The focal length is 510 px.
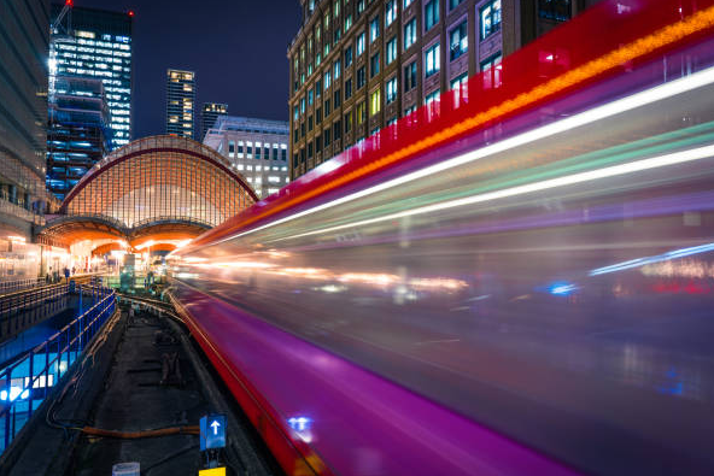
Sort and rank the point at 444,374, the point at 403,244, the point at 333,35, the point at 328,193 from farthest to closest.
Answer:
the point at 333,35, the point at 328,193, the point at 403,244, the point at 444,374

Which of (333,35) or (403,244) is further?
(333,35)

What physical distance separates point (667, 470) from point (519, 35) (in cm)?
1997

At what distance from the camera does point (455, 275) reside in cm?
253

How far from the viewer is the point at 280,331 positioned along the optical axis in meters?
4.88

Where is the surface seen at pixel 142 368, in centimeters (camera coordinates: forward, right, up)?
(1211, -511, -311)

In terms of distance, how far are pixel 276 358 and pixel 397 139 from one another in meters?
2.54

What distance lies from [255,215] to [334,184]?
272 centimetres

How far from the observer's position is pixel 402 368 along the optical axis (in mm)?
2856

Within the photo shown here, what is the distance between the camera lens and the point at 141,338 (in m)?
17.4

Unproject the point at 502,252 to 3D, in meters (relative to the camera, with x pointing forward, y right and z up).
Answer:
(2.26, 0.65, -0.06)

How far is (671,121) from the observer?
1.68 meters

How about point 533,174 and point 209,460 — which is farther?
point 209,460

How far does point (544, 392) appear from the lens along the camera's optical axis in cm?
196

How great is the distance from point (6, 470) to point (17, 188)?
4863cm

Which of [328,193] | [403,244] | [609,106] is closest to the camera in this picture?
[609,106]

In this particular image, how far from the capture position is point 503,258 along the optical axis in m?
2.25

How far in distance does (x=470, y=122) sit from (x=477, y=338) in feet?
3.49

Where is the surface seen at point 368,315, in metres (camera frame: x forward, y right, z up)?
(3.27, 0.07, -0.50)

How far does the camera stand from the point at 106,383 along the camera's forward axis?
10525 mm

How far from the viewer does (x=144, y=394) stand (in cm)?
974

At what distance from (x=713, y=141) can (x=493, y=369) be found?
1189 millimetres

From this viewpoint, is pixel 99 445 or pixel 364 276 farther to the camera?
pixel 99 445
